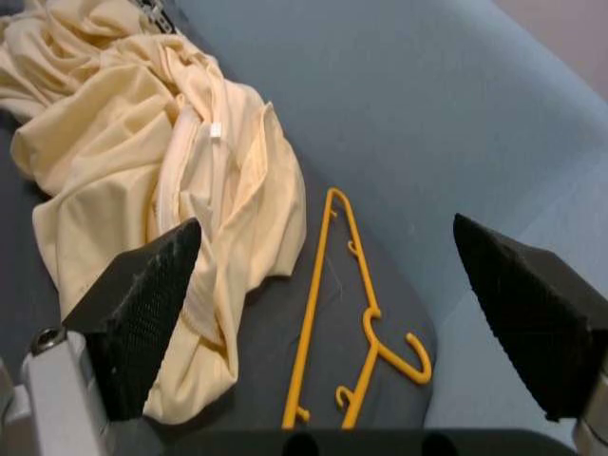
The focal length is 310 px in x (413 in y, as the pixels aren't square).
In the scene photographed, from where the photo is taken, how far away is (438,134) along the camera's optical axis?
543 mm

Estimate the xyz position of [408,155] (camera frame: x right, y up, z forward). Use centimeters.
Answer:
(19.9, 10.5, 57.4)

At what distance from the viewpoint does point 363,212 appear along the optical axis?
0.636 meters

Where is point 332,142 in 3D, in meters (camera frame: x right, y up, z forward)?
(0.064, 0.138, 0.640)

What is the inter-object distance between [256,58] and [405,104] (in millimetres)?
337

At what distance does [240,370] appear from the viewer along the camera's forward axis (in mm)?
284

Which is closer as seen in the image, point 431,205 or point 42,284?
point 42,284

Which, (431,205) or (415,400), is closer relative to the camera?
(415,400)

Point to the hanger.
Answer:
[342, 322]

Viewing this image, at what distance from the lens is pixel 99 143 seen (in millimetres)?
256

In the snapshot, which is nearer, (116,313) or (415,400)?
(116,313)

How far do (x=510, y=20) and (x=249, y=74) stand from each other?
1.664ft

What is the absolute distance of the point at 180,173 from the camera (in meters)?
0.261

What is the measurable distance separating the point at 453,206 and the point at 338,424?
0.388 m

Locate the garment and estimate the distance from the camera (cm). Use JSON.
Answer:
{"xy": [143, 161], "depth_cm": 25.7}

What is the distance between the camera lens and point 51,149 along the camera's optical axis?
27.4 cm

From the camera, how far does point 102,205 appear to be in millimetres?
247

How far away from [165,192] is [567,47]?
701 millimetres

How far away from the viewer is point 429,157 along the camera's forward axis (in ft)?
1.827
